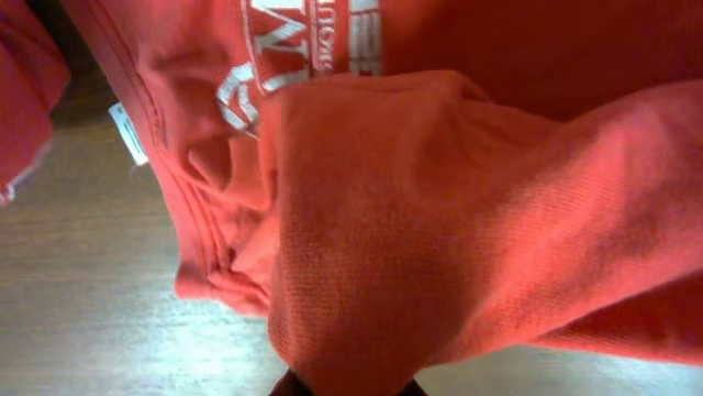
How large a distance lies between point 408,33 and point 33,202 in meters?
0.25

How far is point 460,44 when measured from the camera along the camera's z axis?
15.7 cm

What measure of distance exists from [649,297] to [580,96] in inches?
3.80

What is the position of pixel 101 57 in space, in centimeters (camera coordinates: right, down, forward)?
(-13.2, -7.4, 18.5)

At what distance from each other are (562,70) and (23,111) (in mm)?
242

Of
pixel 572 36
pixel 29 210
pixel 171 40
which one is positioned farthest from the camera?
pixel 29 210

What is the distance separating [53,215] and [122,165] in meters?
0.07

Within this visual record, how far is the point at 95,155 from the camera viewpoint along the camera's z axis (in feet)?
0.67

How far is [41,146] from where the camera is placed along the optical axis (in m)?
0.17

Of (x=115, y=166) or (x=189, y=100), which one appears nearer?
(x=189, y=100)

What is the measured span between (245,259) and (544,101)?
16.8cm

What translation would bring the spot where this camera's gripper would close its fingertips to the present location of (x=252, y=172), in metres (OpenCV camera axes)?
(-0.051, -0.047, 0.088)

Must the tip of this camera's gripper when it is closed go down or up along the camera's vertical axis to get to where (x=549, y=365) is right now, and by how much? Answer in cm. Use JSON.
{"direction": "down", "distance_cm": 5.4}

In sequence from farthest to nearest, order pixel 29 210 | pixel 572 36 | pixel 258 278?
pixel 29 210, pixel 258 278, pixel 572 36

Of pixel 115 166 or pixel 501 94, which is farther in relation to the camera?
pixel 115 166

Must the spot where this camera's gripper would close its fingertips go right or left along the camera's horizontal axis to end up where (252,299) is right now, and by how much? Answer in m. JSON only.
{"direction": "left", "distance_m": 0.056}

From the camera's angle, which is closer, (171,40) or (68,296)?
(171,40)

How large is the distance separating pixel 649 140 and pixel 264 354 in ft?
0.51

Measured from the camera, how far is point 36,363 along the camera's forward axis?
0.859 feet

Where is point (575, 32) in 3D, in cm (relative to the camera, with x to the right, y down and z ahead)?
(9.2, -6.9, 14.6)

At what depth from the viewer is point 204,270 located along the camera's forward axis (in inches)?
8.05

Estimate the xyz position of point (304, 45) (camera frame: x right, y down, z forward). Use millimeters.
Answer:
(-22, -71, 164)

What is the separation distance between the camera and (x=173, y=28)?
0.17 m

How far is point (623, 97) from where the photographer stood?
15.0 cm

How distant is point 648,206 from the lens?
13.5cm

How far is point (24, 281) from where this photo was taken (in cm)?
24.3

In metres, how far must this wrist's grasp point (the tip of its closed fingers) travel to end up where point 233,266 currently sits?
0.12
